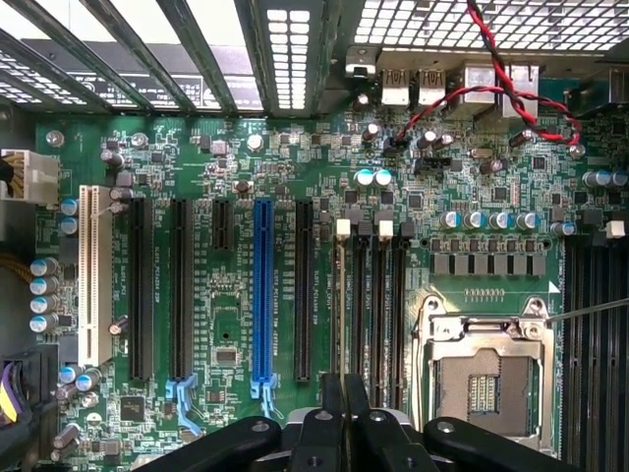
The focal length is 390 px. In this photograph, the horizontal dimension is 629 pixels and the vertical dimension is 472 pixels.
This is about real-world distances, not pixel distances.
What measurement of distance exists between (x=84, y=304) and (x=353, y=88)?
6.64 inches

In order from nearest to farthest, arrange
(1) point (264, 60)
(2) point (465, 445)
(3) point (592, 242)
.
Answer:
(2) point (465, 445)
(1) point (264, 60)
(3) point (592, 242)

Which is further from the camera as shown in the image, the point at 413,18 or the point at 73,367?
the point at 73,367

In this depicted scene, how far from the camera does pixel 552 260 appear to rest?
0.675ft

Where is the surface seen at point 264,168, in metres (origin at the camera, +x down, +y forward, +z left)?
(-0.037, 0.199, 0.025)

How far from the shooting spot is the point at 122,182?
19.4 centimetres

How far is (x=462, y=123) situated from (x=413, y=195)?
0.046 m

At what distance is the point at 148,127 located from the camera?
0.196 meters

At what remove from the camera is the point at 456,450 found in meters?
0.097

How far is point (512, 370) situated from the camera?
20.3cm

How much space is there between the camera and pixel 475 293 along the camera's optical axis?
204 mm

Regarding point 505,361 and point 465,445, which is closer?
point 465,445

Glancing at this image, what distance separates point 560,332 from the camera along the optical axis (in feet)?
0.677

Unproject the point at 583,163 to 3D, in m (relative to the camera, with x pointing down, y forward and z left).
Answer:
(-0.041, 0.206, -0.145)

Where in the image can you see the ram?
(342,344)

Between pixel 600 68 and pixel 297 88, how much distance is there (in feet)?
0.475

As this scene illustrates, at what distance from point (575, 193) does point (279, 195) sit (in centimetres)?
15.8

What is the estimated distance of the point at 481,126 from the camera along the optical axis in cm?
20.0
